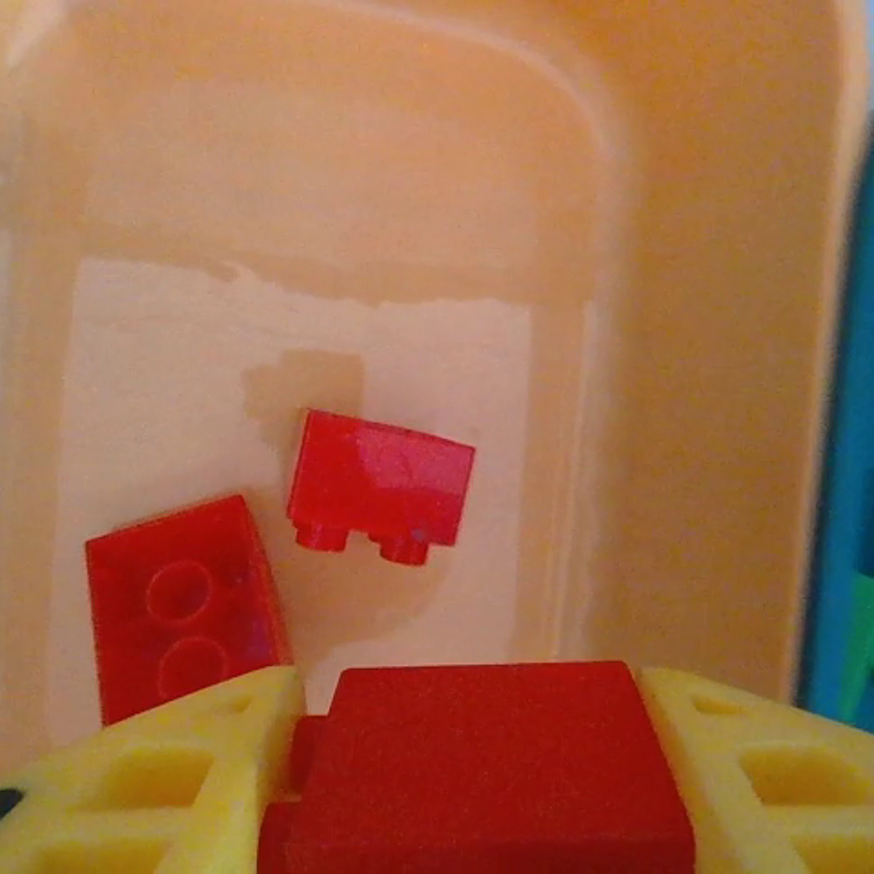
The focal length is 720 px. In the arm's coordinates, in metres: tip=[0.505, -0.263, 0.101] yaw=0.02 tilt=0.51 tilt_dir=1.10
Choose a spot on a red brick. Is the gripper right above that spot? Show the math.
Red brick: at (496, 754)
Spot straight below the gripper: (472, 709)
Error right in the image ≈ -0.003 m
Error up in the image ≈ 0.003 m
Image right, in the arm's axes = (cos(yaw), sin(yaw)) = (cos(0.02), sin(0.02)) = (1.000, 0.020)
Image up, in the arm's axes = (-sin(yaw), cos(yaw)) = (-0.020, 1.000)
Move = error right × image right + error up × image up = -0.003 × (1.000, 0.020) + 0.003 × (-0.020, 1.000) = (-0.003, 0.003) m
Target = tip + move = (0.505, -0.263) + (-0.003, 0.003) = (0.502, -0.260) m
Length of the move = √((-0.003)² + 0.003²) = 0.004 m
Lined up (within 0.02 m)? 0.004 < 0.02, so yes
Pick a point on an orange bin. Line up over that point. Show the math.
Orange bin: at (714, 365)
Spot straight below the gripper: (472, 709)
Error right in the image ≈ 0.057 m
Error up in the image ≈ 0.049 m
Image right, in the arm's axes = (cos(yaw), sin(yaw)) = (cos(0.02), sin(0.02)) = (1.000, 0.020)
Image up, in the arm's axes = (-sin(yaw), cos(yaw)) = (-0.020, 1.000)
Move = error right × image right + error up × image up = 0.057 × (1.000, 0.020) + 0.049 × (-0.020, 1.000) = (0.056, 0.050) m
Target = tip + move = (0.505, -0.263) + (0.056, 0.050) = (0.561, -0.213) m
Length of the move = √(0.056² + 0.050²) = 0.075 m
Already lined up (within 0.02 m)? 0.075 ≥ 0.02, so no
